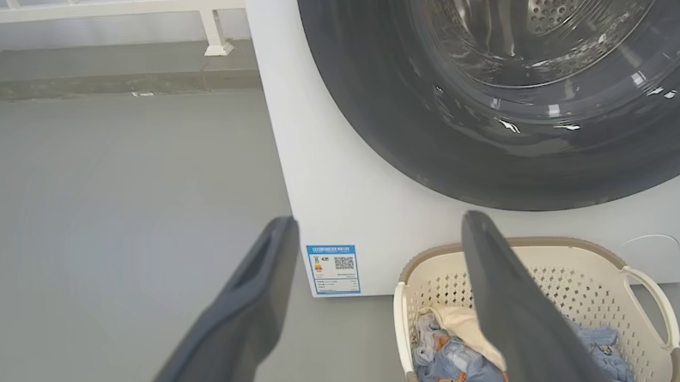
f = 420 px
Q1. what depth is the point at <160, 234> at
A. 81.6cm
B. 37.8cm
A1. A. 81.6cm

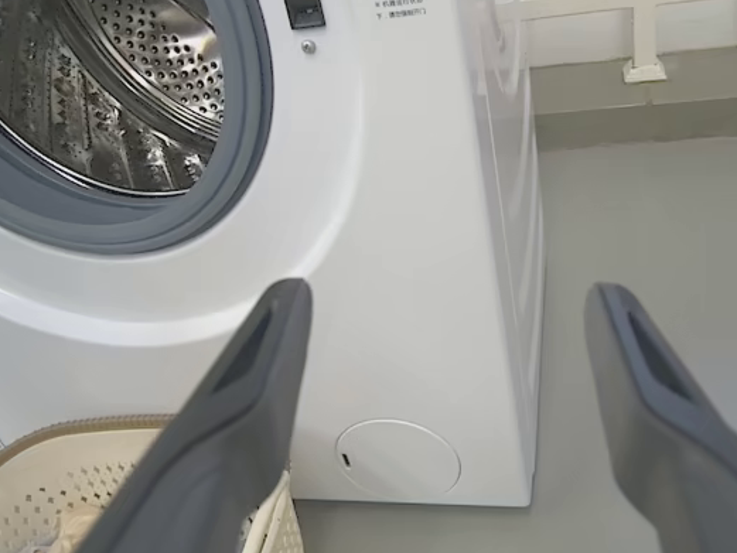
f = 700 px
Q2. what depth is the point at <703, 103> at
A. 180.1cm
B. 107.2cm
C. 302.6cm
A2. B. 107.2cm

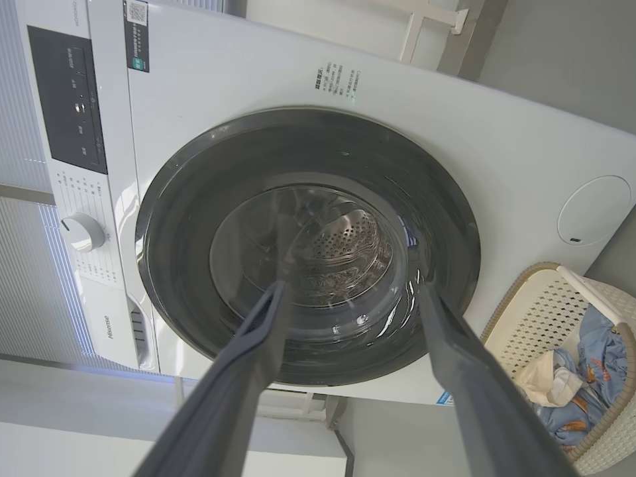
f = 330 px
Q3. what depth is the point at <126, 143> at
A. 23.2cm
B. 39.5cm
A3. B. 39.5cm

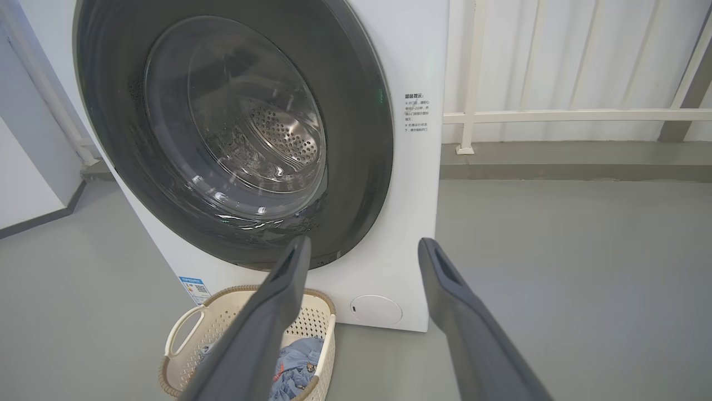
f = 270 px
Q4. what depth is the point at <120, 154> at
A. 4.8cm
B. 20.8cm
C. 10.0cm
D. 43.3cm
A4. D. 43.3cm

